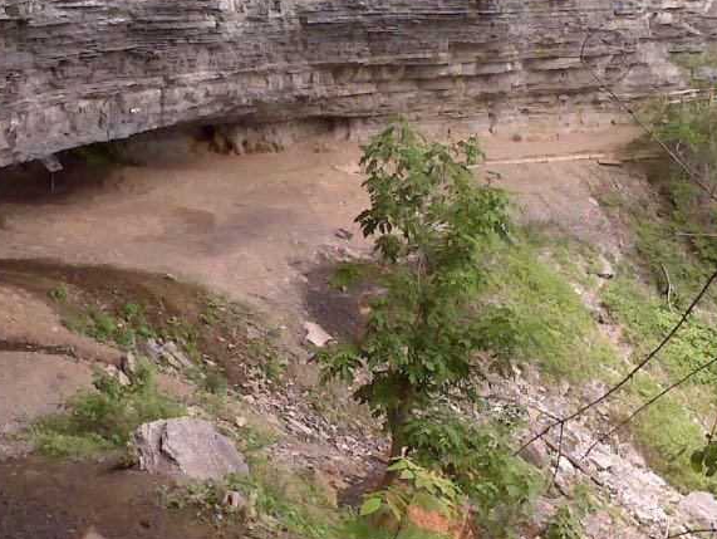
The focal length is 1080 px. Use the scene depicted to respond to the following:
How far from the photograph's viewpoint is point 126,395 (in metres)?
10.5

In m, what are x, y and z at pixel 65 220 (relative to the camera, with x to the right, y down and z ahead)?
(-4.38, -0.73, 15.90)

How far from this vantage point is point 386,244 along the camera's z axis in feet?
27.0

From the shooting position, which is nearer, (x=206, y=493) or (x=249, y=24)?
(x=206, y=493)

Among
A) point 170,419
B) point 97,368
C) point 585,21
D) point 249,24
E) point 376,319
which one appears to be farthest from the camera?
point 585,21

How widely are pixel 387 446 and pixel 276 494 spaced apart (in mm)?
3243

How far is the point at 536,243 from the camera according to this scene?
62.6 feet

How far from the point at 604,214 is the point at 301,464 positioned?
12.2 metres

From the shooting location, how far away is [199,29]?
1518 cm

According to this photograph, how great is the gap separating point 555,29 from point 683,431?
30.9 ft

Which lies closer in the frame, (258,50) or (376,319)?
(376,319)

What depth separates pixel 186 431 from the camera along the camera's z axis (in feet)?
30.5

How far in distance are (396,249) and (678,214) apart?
1436cm

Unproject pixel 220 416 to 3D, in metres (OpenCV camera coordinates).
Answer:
(-1.42, 1.51, 11.00)

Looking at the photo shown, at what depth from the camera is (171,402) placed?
10.5 meters

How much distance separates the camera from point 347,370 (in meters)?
8.05

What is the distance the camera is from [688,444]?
593 inches

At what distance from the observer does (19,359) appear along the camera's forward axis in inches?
436

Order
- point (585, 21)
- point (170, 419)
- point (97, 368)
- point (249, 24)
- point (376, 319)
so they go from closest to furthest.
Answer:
point (376, 319) < point (170, 419) < point (97, 368) < point (249, 24) < point (585, 21)

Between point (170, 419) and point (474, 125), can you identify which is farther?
point (474, 125)

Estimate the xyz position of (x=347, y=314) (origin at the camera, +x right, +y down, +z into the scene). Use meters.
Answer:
(-0.17, 0.65, 15.52)

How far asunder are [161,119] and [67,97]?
7.27 ft

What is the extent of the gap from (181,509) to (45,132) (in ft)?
22.8
